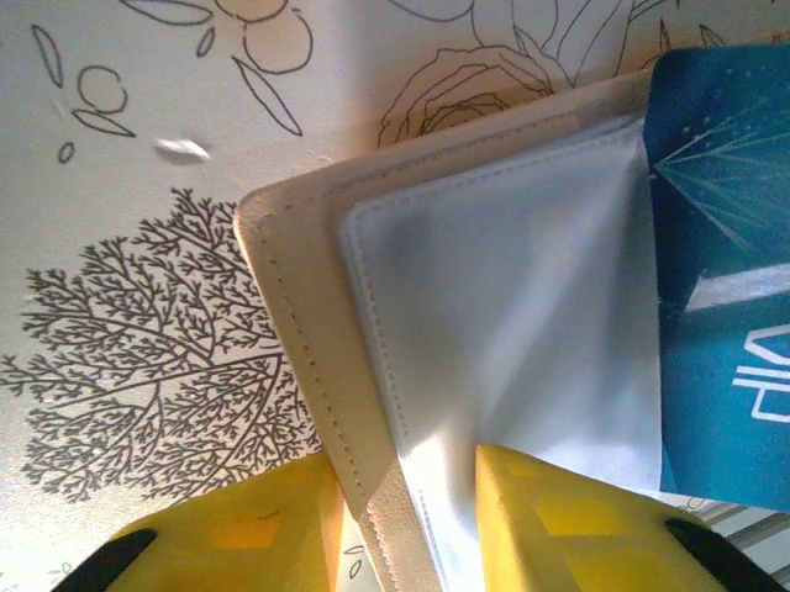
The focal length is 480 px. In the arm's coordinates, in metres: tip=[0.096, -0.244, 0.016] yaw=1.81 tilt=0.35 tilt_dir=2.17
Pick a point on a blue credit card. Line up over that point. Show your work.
Blue credit card: pixel (728, 308)
Where the gripper would land: (408, 472)
Error right in the image ≈ 0.053 m
Error up in the image ≈ 0.033 m
Image right, in the arm's axes = (cos(yaw), sin(yaw)) = (cos(1.81), sin(1.81)) = (-0.237, 0.972)
Image up, in the arm's axes = (-sin(yaw), cos(yaw)) = (-0.972, -0.237)
Move = error right × image right + error up × image up = 0.053 × (-0.237, 0.972) + 0.033 × (-0.972, -0.237) = (-0.045, 0.044) m
Goal = tip + move = (0.096, -0.244) + (-0.045, 0.044) = (0.051, -0.200) m
Distance to move = √((-0.045)² + 0.044²) = 0.063 m
Lined up before the move (within 0.02 m)? 0.063 ≥ 0.02, so no
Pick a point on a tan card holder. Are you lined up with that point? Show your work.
Tan card holder: pixel (309, 321)
Where the gripper would land: (408, 472)
Error right in the image ≈ -0.018 m
Error up in the image ≈ 0.036 m
Image right, in the arm's axes = (cos(yaw), sin(yaw)) = (cos(1.81), sin(1.81)) = (-0.237, 0.972)
Image up, in the arm's axes = (-sin(yaw), cos(yaw)) = (-0.972, -0.237)
Move = error right × image right + error up × image up = -0.018 × (-0.237, 0.972) + 0.036 × (-0.972, -0.237) = (-0.031, -0.026) m
Goal = tip + move = (0.096, -0.244) + (-0.031, -0.026) = (0.065, -0.270) m
Distance to move = √((-0.031)² + (-0.026)²) = 0.040 m
Lined up (within 0.02 m)? 0.040 ≥ 0.02, so no
